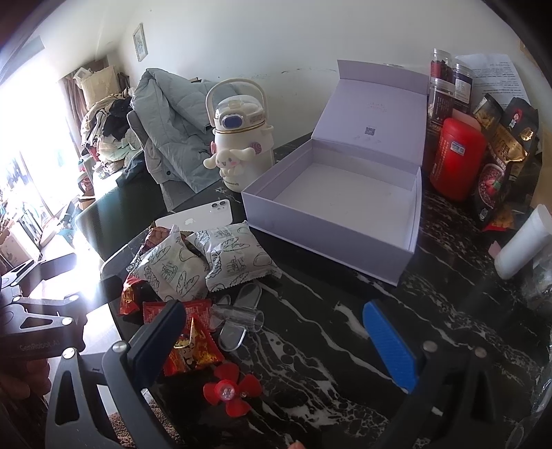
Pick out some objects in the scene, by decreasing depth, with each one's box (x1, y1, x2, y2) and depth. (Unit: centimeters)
- grey puffer jacket: [131, 68, 237, 193]; 67.0 cm
- lavender gift box: [242, 60, 428, 285]; 34.1 cm
- white smartphone: [155, 199, 233, 232]; 33.5 cm
- white cartoon water bottle: [203, 78, 274, 192]; 29.5 cm
- white snack packet: [136, 226, 209, 302]; 21.7 cm
- white snack packet: [187, 221, 282, 292]; 21.4 cm
- clear plastic tube: [211, 304, 264, 333]; 20.1 cm
- red snack packet: [143, 300, 225, 376]; 16.8 cm

